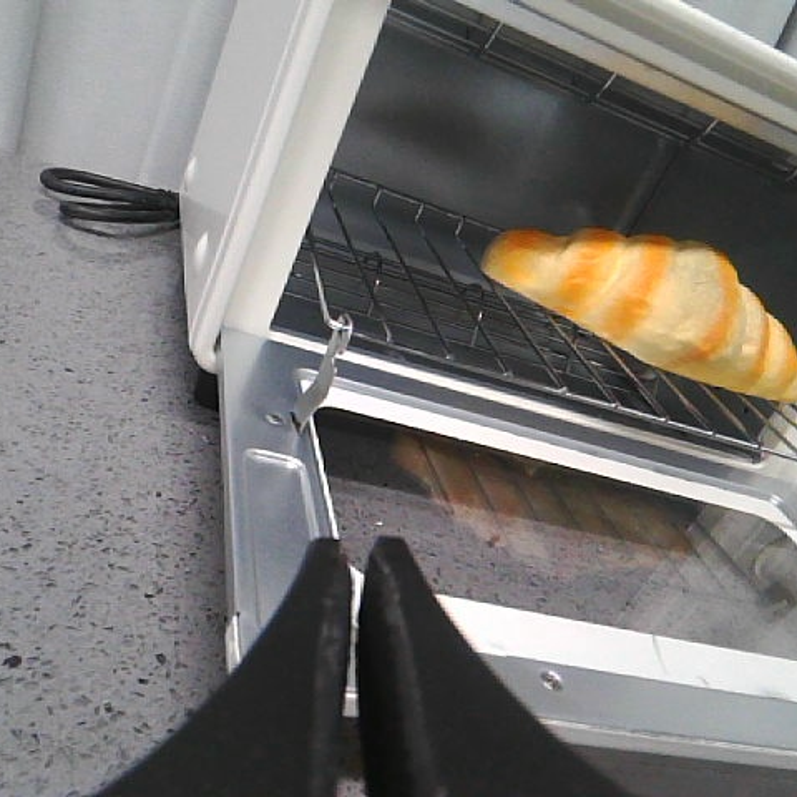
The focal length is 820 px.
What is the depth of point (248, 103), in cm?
31.5
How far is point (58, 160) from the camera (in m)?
0.56
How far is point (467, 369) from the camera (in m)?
0.36
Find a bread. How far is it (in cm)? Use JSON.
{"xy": [661, 298], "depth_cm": 33.5}
